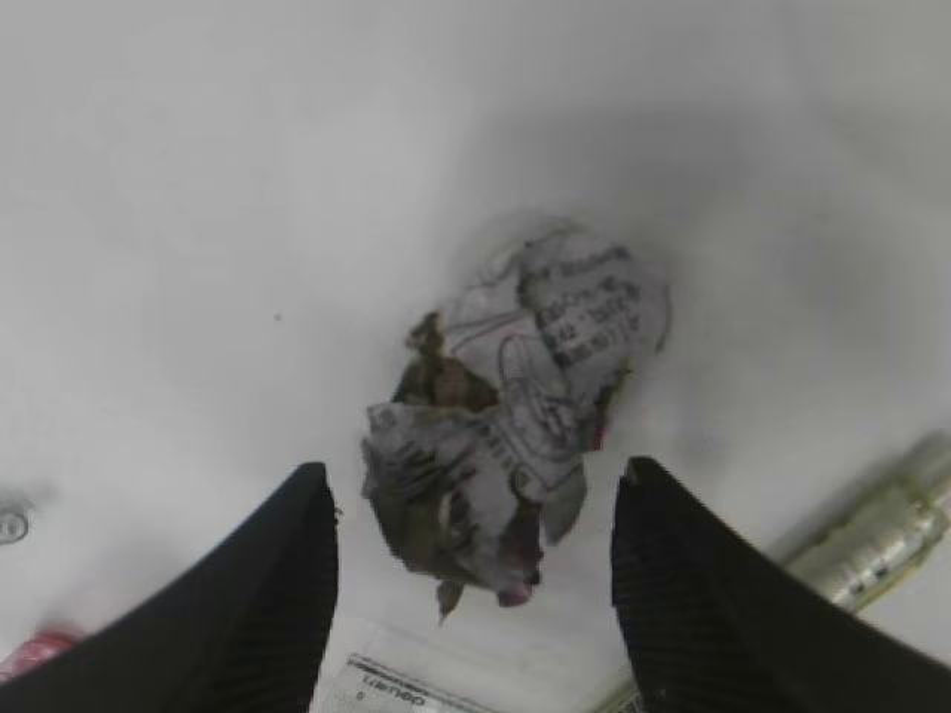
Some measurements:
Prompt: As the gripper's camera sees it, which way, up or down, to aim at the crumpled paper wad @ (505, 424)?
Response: up

